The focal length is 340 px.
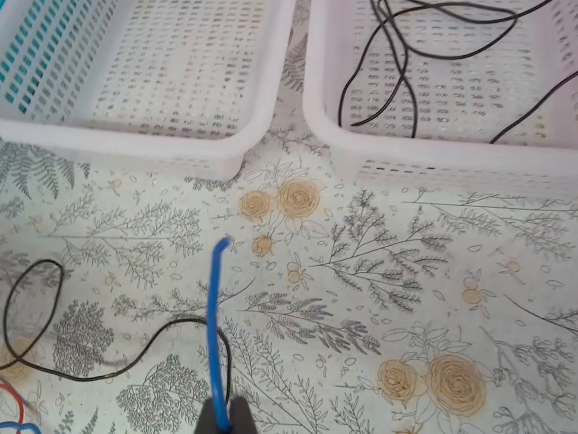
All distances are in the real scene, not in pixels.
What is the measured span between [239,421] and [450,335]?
24.9cm

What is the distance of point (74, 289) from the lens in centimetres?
28.4

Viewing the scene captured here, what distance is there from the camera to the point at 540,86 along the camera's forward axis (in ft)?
1.227

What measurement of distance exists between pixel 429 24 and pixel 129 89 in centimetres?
33.6

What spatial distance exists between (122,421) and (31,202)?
22.8cm

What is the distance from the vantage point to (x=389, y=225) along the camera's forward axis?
32.0cm

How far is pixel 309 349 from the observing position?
0.277 metres

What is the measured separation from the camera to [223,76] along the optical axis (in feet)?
1.232

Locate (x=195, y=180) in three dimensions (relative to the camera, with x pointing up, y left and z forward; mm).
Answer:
(35, 96, 332)

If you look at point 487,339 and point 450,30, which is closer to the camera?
point 487,339

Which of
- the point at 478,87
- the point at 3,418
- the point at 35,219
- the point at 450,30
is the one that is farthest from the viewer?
the point at 450,30

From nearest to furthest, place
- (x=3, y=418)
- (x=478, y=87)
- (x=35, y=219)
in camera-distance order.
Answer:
(x=3, y=418) → (x=35, y=219) → (x=478, y=87)

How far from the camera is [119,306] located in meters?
0.280

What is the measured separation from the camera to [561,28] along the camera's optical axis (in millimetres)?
382

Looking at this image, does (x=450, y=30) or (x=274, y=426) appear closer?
(x=274, y=426)

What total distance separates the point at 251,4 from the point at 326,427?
1.402 feet

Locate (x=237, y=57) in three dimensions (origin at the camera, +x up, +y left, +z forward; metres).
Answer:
(0.170, 0.061, 0.386)

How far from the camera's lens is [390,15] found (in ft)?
1.280

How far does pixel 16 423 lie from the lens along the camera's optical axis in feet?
0.786

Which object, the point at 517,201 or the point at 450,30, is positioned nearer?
the point at 517,201

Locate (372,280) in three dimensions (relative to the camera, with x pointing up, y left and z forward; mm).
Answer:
(-50, -66, 301)

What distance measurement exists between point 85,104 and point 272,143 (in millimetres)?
217

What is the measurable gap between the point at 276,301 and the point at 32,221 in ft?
0.854
